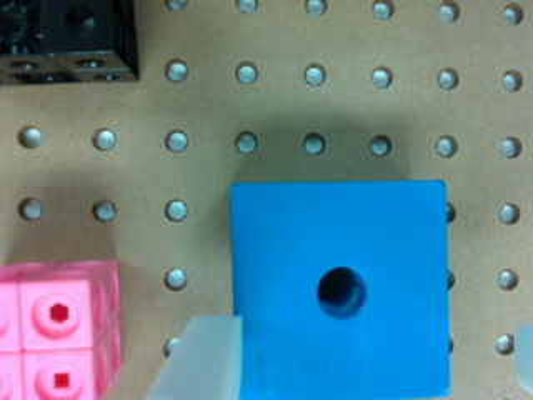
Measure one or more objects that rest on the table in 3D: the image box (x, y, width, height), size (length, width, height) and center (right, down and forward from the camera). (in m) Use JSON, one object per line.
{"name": "pink cube block", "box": [20, 260, 100, 90], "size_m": [0.021, 0.021, 0.039], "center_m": [-0.060, 0.031, 0.165]}

